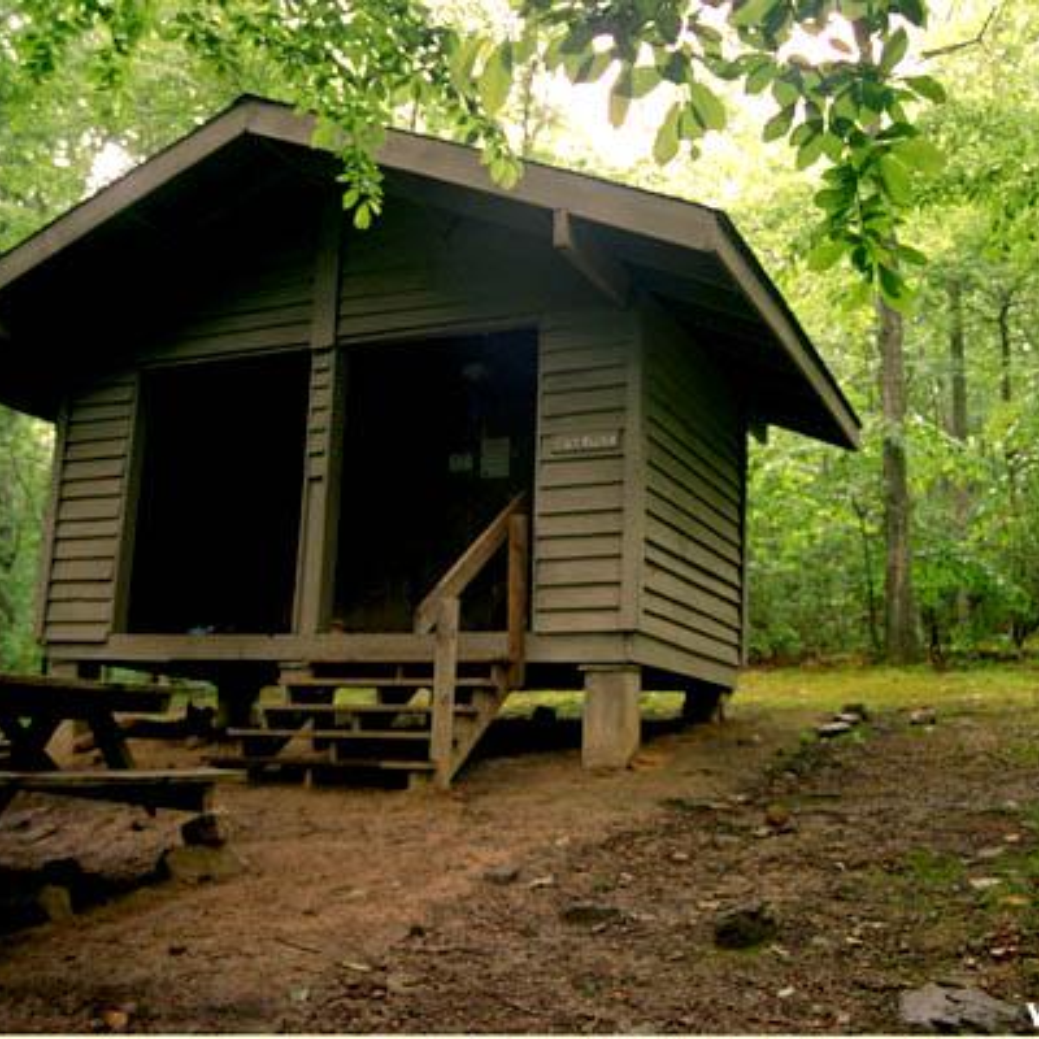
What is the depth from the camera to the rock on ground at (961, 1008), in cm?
320.4
